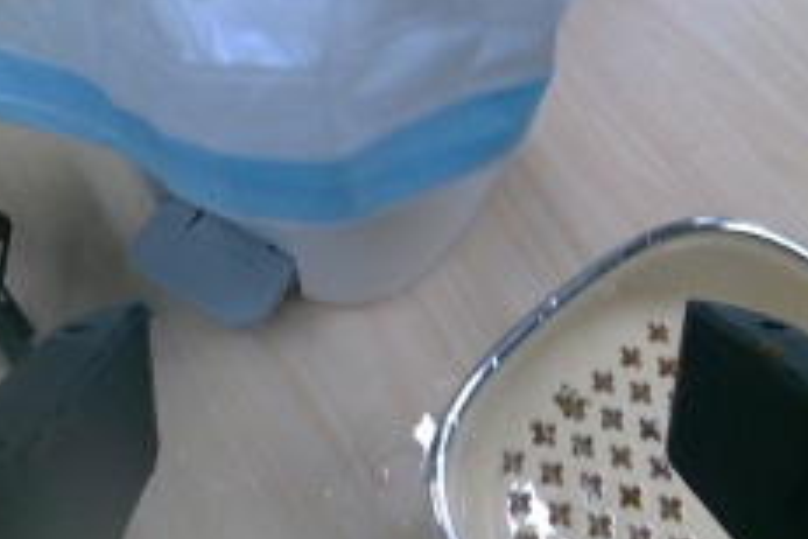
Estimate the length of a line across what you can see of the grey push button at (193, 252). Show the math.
Actual size ≈ 6.9 cm
Edges: (147, 225), (279, 304)
Apparent size = √((279 − 147)² + (304 − 225)²) = 154 px
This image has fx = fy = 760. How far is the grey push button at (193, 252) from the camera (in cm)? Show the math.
Distance from the camera = focal length × actual size / apparent size = 760 × 6.9 / 154 = 34.1 cm
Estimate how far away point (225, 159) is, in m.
0.168
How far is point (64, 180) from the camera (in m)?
0.376
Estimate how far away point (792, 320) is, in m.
0.228
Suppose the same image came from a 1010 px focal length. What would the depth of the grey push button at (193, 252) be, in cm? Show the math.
Distance from the camera = focal length × actual size / apparent size = 1010 × 6.9 / 154 = 45.3 cm
